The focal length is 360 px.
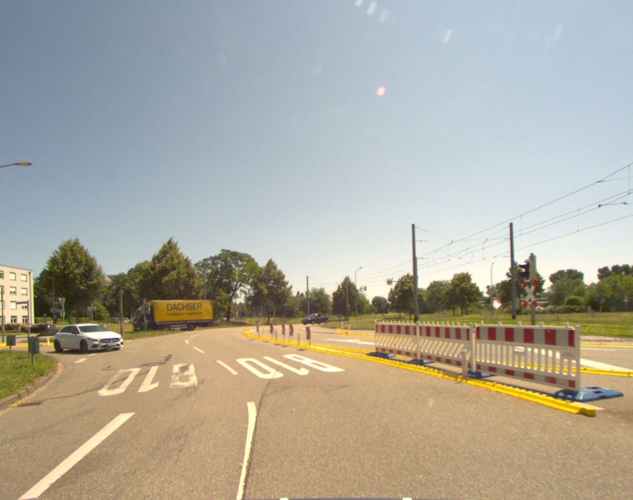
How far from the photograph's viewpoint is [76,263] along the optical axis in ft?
134

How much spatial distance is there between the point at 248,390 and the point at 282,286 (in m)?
56.7

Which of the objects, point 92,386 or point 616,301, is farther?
point 616,301

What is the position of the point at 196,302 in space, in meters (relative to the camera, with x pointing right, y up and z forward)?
(-14.30, -6.12, 41.20)

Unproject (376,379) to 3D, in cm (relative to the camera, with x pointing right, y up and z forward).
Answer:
(132, -291, 798)

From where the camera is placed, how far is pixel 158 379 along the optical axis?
8.89 metres

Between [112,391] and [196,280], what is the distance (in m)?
40.0

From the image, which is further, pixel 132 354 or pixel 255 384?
pixel 132 354

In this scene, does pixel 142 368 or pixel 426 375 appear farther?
pixel 142 368

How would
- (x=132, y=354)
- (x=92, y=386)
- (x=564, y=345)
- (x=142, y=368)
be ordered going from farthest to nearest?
(x=132, y=354) > (x=142, y=368) > (x=92, y=386) > (x=564, y=345)

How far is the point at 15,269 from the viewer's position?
62.5 m

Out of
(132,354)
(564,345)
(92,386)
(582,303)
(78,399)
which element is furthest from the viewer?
(582,303)

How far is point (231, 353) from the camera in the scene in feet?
45.5

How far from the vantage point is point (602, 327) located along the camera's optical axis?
18703 millimetres

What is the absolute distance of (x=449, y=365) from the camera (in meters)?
8.28

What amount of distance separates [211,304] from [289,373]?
35.1 m

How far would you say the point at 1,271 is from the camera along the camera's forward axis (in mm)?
59222

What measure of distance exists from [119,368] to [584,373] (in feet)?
41.3

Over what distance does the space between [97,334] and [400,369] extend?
14.8 m

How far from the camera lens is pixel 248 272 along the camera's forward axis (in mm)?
62584

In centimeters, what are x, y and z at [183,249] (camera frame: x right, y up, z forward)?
(-1768, 6, 4714)

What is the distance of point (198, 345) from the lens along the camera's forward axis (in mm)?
17584

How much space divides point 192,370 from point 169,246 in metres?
39.8
